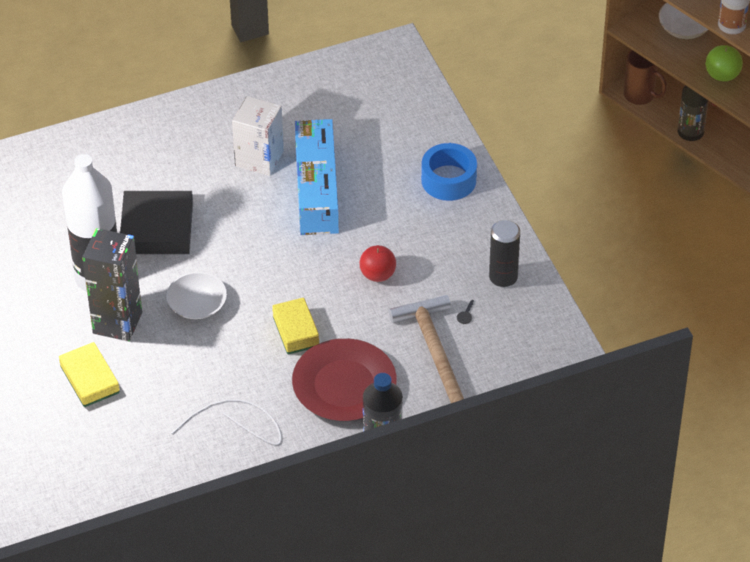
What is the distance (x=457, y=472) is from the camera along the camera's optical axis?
14.346ft

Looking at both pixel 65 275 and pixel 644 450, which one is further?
pixel 65 275

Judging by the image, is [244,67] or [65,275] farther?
[244,67]

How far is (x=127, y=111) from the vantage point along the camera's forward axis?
203.12 inches

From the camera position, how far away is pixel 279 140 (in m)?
5.041

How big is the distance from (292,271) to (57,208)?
0.472m

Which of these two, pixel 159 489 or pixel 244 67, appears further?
pixel 244 67

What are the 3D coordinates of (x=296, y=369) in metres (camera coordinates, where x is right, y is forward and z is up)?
(-0.139, 4.727, -0.157)

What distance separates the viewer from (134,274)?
4725 millimetres

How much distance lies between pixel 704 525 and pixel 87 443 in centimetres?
135.1

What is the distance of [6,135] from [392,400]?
1.778 meters

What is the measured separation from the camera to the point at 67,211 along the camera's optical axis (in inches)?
185.79

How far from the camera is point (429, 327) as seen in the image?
4.775m

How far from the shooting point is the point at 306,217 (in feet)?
16.122

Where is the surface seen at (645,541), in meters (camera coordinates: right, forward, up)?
(0.485, 4.768, -0.466)

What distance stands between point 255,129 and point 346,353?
490mm

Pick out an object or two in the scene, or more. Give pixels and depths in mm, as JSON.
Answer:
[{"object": "box", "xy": [316, 177], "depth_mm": 4950}, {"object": "bottle", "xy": [381, 402], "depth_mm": 4543}]

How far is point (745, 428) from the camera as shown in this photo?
546.5 cm
